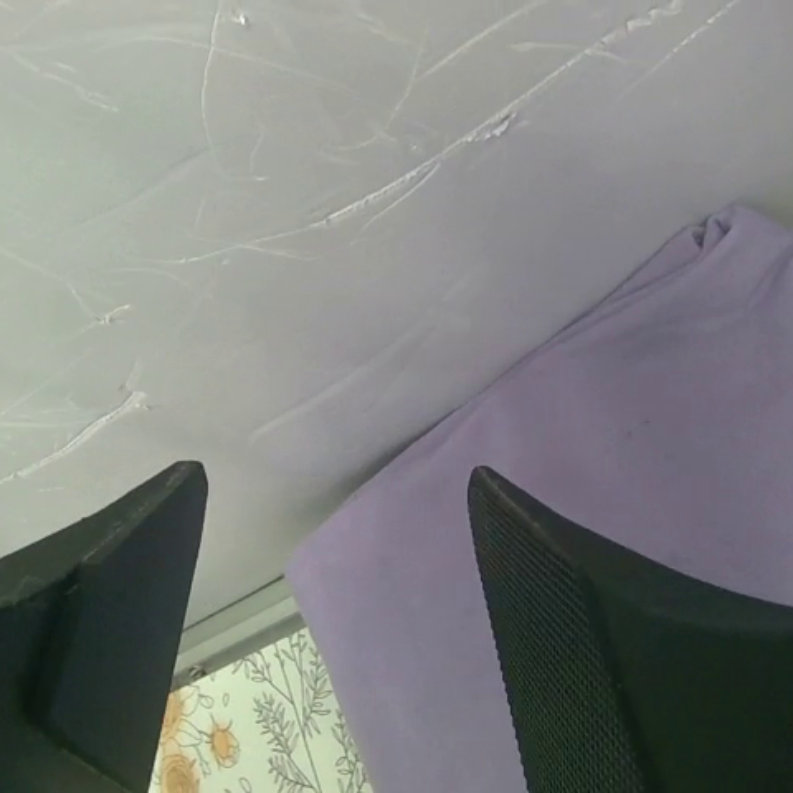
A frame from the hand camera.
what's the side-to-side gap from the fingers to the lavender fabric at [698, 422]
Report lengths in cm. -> Right: 11.4 cm.
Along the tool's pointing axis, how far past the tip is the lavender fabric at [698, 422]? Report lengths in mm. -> ~43 mm.
